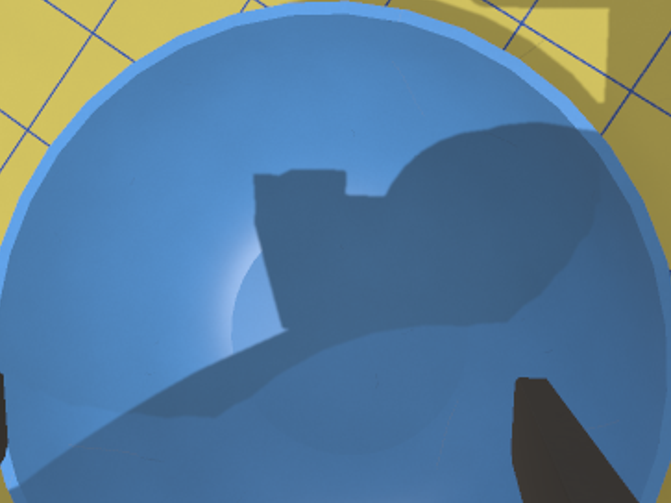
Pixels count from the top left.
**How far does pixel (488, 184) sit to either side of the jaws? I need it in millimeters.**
Estimate: 48 mm right.

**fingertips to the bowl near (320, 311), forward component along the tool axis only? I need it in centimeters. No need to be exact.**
Approximately 14 cm.

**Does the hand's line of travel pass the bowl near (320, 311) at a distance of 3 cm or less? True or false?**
false

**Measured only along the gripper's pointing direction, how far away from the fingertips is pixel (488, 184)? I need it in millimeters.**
Around 130 mm forward.

